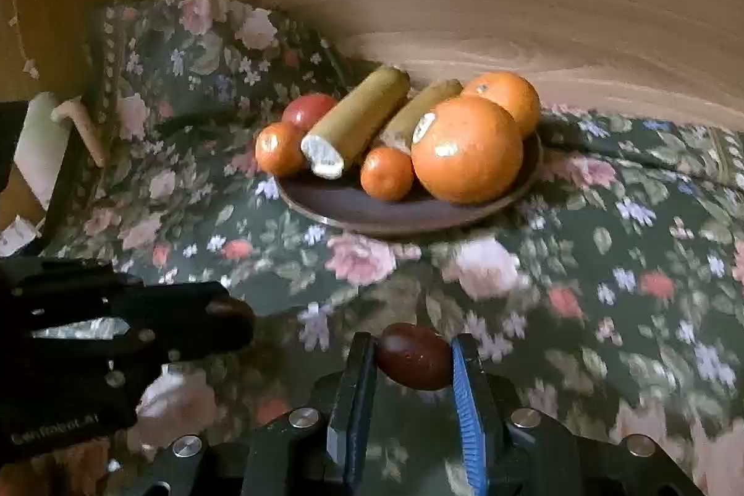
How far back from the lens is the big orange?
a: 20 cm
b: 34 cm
a

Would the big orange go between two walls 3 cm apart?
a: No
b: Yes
a

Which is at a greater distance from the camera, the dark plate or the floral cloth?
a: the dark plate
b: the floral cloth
a

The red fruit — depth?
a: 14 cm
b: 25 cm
b

